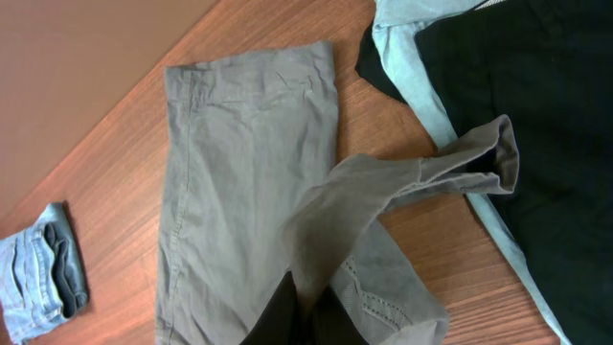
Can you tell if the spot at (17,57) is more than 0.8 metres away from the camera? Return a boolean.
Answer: false
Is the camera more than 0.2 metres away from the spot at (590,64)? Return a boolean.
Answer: true
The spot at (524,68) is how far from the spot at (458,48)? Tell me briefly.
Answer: About 0.062 metres.
